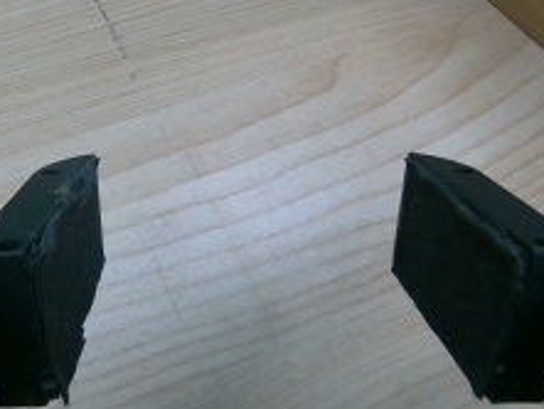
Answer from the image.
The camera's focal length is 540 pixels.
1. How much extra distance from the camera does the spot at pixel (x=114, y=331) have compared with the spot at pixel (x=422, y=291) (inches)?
1.2 inches
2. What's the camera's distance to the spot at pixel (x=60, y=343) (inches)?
3.0 inches
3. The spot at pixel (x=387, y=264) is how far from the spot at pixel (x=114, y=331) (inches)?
3.0 inches
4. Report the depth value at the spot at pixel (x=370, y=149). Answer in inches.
6.8 inches
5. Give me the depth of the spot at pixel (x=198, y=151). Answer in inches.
6.5 inches
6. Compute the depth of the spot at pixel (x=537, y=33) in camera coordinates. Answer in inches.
8.1 inches
